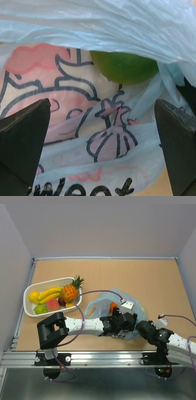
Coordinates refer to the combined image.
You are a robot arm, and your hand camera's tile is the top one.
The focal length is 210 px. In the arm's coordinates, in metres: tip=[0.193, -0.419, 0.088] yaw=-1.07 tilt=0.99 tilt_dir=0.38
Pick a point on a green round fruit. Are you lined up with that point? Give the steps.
Green round fruit: pixel (124, 65)
Where the gripper would land if lowered vertically: (92, 102)
Error right in the image ≈ 0.022 m
Error up in the image ≈ 0.032 m
Image right, in the arm's axes = (cos(yaw), sin(yaw)) = (cos(-1.07), sin(-1.07)) = (0.480, -0.877)
Image up, in the arm's axes = (-sin(yaw), cos(yaw)) = (0.877, 0.480)
Move = error right * image right + error up * image up = 0.022 * (0.480, -0.877) + 0.032 * (0.877, 0.480) = (0.039, -0.004) m
Target = tip + move = (0.193, -0.419) + (0.039, -0.004) = (0.232, -0.423) m
Length of the move = sqrt(0.039^2 + (-0.004)^2) = 0.039 m
Lined up (within 0.02 m)? 0.039 >= 0.02, so no
